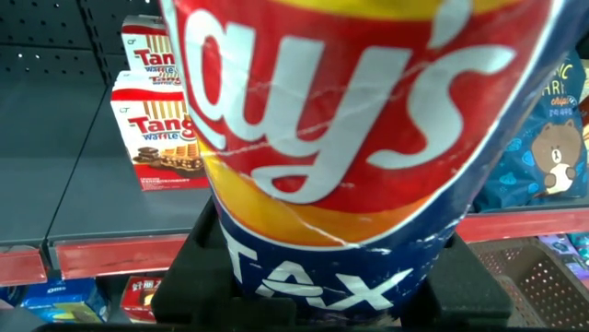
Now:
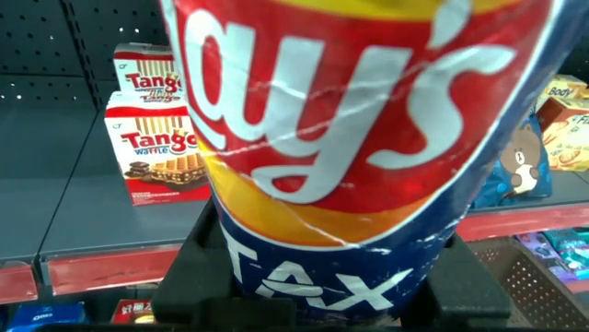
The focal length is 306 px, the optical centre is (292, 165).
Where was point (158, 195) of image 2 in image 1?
[168, 181]
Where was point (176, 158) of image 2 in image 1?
[186, 144]
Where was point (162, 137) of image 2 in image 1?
[172, 123]
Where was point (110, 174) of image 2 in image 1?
[120, 156]
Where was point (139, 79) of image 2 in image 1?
[149, 56]
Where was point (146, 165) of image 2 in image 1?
[155, 151]
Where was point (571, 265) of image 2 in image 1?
[587, 262]
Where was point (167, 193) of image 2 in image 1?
[176, 179]
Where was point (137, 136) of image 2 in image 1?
[146, 120]
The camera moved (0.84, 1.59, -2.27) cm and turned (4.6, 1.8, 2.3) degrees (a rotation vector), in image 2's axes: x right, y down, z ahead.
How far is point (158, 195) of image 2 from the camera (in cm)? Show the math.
Same point in image 1: (168, 181)
Lens distortion: small
Corrected for the turn = (168, 181) rotated by (-4.6, -1.8, -2.3) degrees = (157, 211)
Shift in y = 211 - 195 = 16 px
Pixels from centre = 211 - 165 = 46 px
Depth = (focal length · move down - pixels from centre · move ahead) / shift = (306 · 1.59 - 46 · (-2.27)) / 16 = (486.54 - (-104.42)) / 16 = 590.96 / 16 = 36.9 cm
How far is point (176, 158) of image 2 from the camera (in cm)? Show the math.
Same point in image 1: (186, 144)
Lens distortion: small
Corrected for the turn = (186, 144) rotated by (-4.6, -1.8, -2.3) degrees = (175, 173)
Shift in y = 173 - 158 = 15 px
Pixels from centre = 173 - 165 = 8 px
Depth = (focal length · move down - pixels from centre · move ahead) / shift = (306 · 1.59 - 8 · (-2.27)) / 15 = (486.54 - (-18.16)) / 15 = 504.7 / 15 = 33.6 cm
